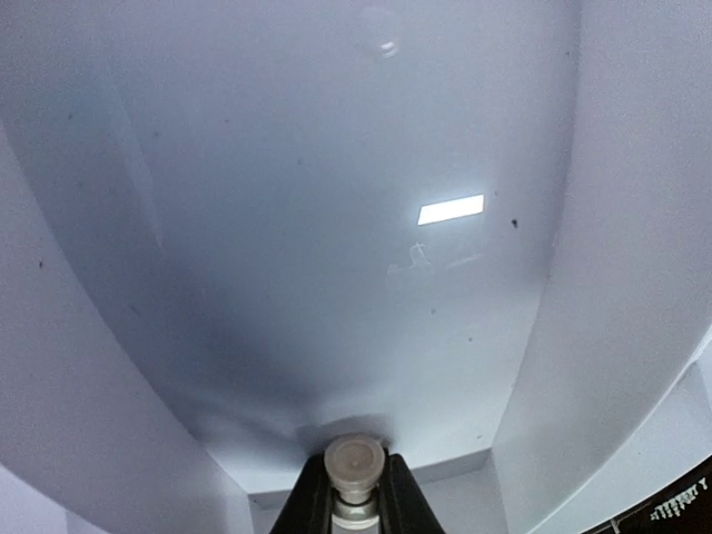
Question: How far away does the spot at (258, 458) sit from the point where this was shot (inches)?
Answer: Roughly 3.5 inches.

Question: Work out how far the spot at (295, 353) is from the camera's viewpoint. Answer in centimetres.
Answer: Maybe 6.6 centimetres.

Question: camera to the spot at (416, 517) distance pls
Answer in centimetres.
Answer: Maybe 6.1 centimetres.

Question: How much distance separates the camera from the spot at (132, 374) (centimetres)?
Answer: Roughly 6.2 centimetres.

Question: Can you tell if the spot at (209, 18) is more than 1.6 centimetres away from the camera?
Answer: yes

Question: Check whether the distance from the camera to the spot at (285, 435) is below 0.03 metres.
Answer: no

